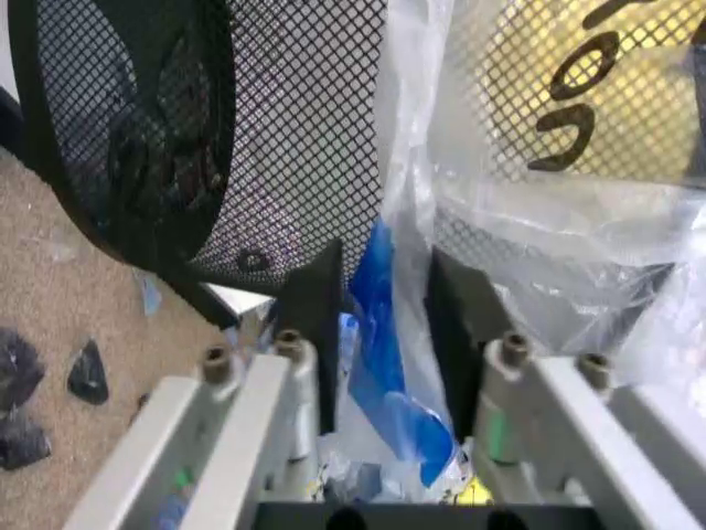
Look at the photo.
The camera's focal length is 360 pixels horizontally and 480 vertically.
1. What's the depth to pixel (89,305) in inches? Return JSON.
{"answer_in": 18.9}
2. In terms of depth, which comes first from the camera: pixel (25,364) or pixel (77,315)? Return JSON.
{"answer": "pixel (25,364)"}
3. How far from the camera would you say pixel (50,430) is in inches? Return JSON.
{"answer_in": 15.6}
